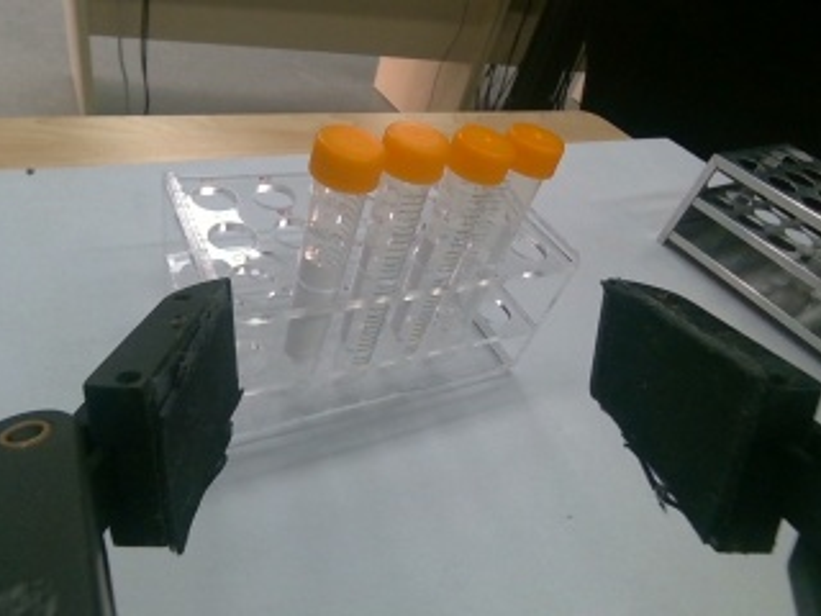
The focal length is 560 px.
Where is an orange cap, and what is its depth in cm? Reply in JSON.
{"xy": [345, 155], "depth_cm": 15.3}
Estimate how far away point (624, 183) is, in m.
0.481
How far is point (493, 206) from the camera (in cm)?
19.9
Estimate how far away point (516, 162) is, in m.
0.189
